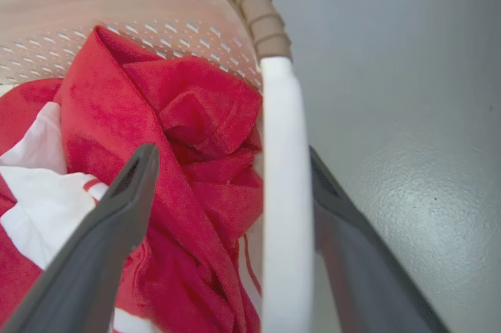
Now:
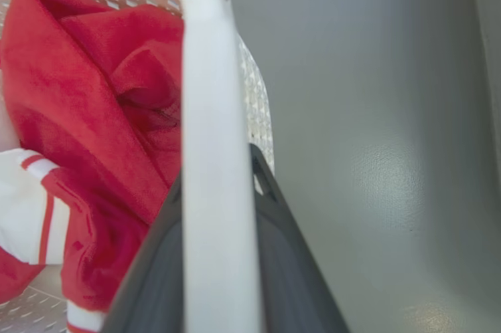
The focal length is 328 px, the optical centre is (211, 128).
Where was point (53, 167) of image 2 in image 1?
[105, 191]
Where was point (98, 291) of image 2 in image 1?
[148, 301]
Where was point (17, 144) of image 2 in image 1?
[68, 170]
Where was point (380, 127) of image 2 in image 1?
[391, 170]
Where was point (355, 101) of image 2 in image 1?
[368, 146]
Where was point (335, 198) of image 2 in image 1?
hidden
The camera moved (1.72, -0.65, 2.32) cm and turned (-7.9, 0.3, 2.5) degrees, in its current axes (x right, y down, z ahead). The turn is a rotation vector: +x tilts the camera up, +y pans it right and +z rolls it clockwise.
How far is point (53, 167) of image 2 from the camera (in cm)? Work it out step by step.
In image 1: (105, 191)
Lens distortion: small
Corrected for the turn = (105, 191) rotated by (7.9, -0.3, -2.5) degrees = (107, 150)
Disparity in x = 107 - 53 = 54 px
Pixels from centre = 107 - 211 = -104 px
Depth = (focal length * move right - pixels from centre * move ahead) / disparity = (328 * 1.72 - (-104) * 2.32) / 54 = (564.16 - (-241.28)) / 54 = 805.44 / 54 = 14.9 cm
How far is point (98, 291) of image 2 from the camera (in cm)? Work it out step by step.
In image 1: (148, 301)
Lens distortion: small
Corrected for the turn = (148, 301) rotated by (7.9, -0.3, -2.5) degrees = (156, 249)
Disparity in x = 156 - 98 = 58 px
Pixels from centre = 156 - 211 = -55 px
Depth = (focal length * move right - pixels from centre * move ahead) / disparity = (328 * 1.72 - (-55) * 2.32) / 58 = (564.16 - (-127.6)) / 58 = 691.76 / 58 = 11.9 cm
